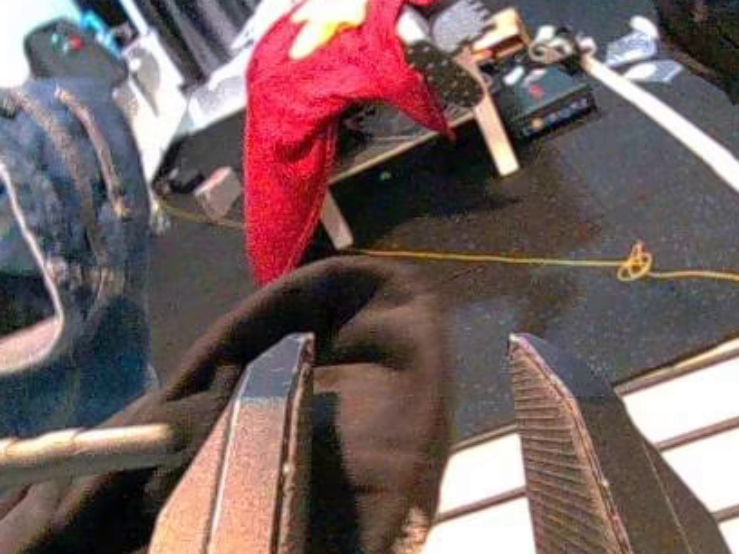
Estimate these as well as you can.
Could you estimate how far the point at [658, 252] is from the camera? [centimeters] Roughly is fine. That's 121cm.
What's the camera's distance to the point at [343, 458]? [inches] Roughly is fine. The point at [343, 458] sits about 4in away.
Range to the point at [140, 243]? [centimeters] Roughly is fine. Somewhere near 59cm.
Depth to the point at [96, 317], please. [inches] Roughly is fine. 20in or so.
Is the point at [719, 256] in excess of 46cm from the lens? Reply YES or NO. YES
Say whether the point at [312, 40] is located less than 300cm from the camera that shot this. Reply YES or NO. YES
